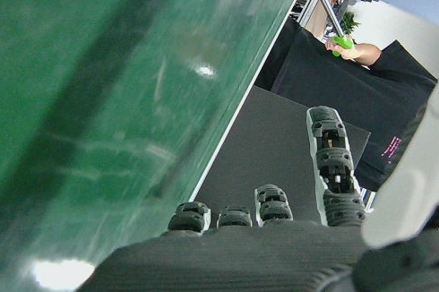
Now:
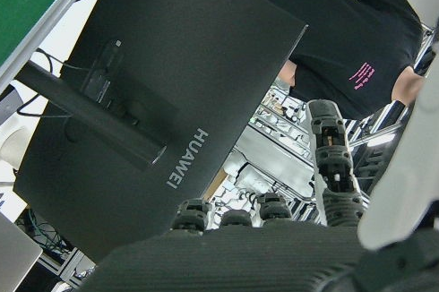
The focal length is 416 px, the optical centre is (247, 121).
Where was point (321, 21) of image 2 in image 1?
[343, 102]
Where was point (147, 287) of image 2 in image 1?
on the gripper
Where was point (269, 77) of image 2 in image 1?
hidden
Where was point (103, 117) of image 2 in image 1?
hidden
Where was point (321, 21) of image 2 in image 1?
[343, 103]
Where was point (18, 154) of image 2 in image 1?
out of view
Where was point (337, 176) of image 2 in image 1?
on the gripper
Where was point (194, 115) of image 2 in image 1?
hidden
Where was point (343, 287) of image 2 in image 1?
on the gripper
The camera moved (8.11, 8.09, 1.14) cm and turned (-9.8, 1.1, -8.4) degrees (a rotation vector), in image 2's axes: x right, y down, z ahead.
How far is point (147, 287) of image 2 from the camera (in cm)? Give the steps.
In image 1: it moves with the camera, so can't triangulate
Estimated depth ~ 8.2 cm
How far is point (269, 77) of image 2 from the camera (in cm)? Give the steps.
In image 1: hidden, so can't triangulate
Estimated depth ~ 60.2 cm
